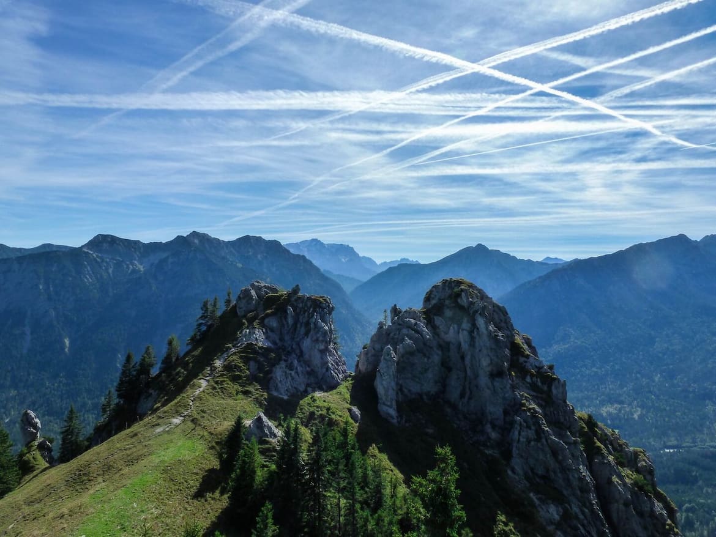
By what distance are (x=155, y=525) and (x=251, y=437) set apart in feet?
64.8

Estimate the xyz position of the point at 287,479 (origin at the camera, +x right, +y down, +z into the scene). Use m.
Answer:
(-10.16, 30.57, 56.22)

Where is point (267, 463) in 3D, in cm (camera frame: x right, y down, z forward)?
(-1476, 3176, 6297)

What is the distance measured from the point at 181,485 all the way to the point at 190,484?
119 cm

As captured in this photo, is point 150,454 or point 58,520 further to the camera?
point 150,454

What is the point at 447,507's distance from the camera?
43812mm

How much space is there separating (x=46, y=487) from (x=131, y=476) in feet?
51.3

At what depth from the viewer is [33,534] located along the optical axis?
45250 millimetres

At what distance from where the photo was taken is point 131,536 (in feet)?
144

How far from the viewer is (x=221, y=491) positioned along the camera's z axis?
56.2 m

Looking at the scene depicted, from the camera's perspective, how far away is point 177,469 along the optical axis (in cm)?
5794

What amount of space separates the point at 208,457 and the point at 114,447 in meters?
19.4

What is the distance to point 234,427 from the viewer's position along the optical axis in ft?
206

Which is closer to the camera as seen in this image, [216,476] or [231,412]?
[216,476]

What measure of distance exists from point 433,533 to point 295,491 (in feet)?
68.8

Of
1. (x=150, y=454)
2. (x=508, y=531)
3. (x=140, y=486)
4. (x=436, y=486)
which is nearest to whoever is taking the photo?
(x=436, y=486)

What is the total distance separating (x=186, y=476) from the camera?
187 ft

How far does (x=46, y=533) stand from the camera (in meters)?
44.8

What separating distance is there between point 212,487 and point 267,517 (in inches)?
592

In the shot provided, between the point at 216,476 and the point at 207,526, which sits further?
the point at 216,476

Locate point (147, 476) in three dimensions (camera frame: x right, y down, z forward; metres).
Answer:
(-29.83, 29.48, 54.84)

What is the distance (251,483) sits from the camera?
5438 centimetres

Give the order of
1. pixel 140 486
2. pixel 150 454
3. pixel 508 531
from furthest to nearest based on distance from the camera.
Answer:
pixel 508 531
pixel 150 454
pixel 140 486
